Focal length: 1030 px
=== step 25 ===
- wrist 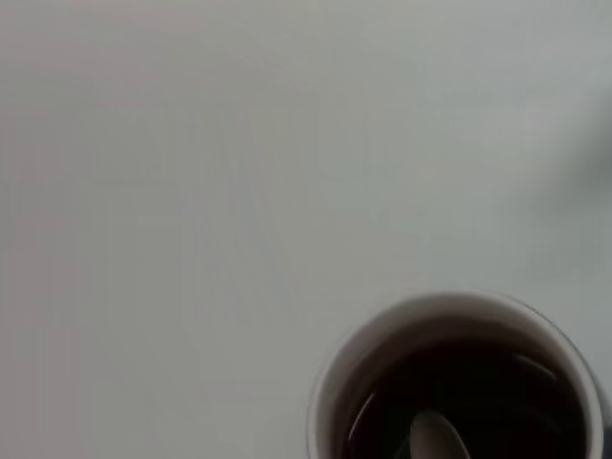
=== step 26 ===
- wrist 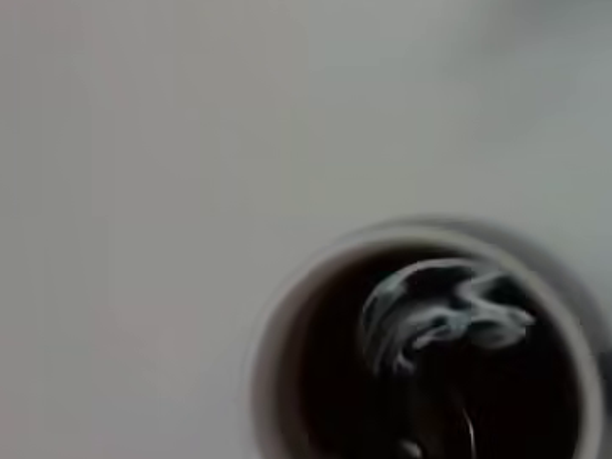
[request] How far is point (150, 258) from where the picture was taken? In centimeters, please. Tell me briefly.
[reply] I'd say 34.2 centimetres.
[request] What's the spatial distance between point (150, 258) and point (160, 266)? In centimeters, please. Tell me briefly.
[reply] The distance is about 0.5 centimetres.
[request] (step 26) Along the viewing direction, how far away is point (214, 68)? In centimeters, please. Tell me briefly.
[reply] Roughly 34.0 centimetres.
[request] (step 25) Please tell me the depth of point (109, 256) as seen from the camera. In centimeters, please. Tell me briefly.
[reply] 43.2 centimetres.
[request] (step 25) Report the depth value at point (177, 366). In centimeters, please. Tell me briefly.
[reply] Its depth is about 40.6 centimetres.
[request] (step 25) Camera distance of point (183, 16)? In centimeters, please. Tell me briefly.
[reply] Looks like 47.1 centimetres.
